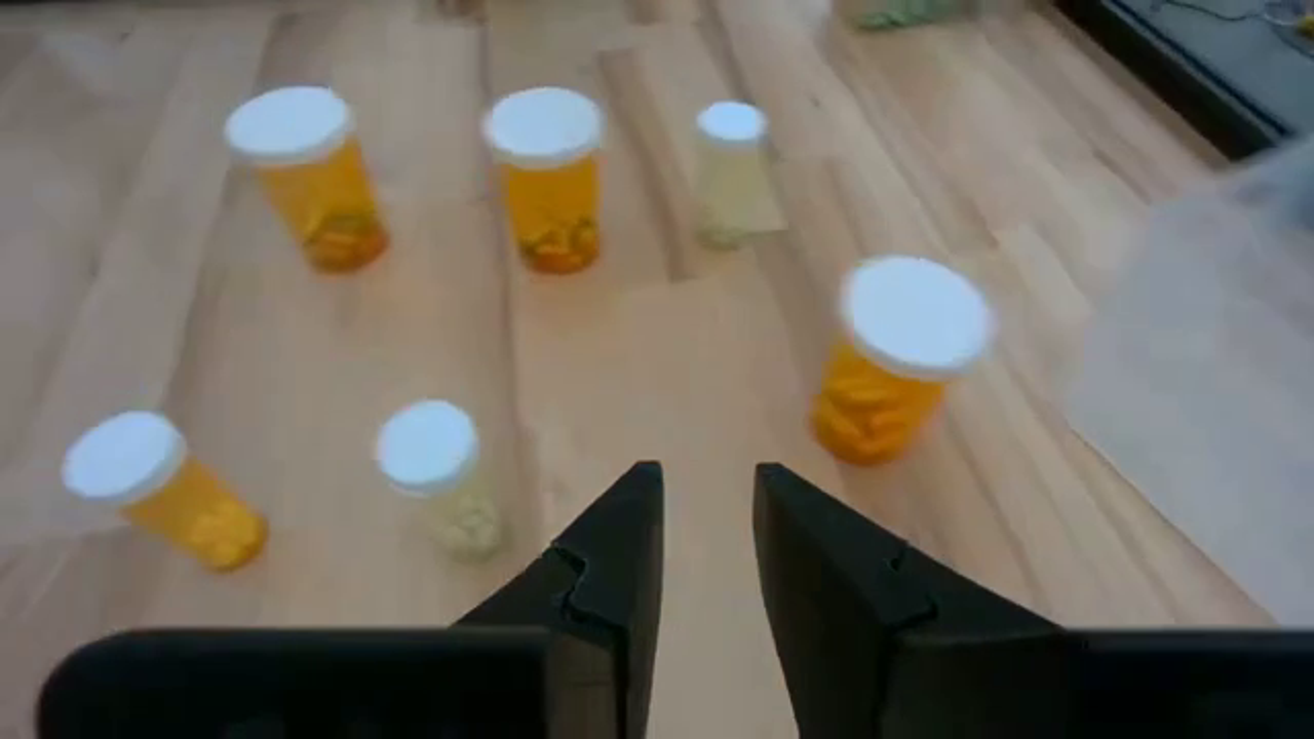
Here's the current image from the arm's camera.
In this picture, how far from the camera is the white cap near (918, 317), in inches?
Maybe 7.9 inches.
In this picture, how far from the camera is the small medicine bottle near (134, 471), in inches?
Maybe 6.8 inches.
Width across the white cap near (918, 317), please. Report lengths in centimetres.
It measures about 4.4 centimetres.
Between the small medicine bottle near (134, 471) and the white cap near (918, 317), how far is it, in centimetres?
roughly 22.3 centimetres
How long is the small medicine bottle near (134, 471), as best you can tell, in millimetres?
Somewhere around 64 millimetres.
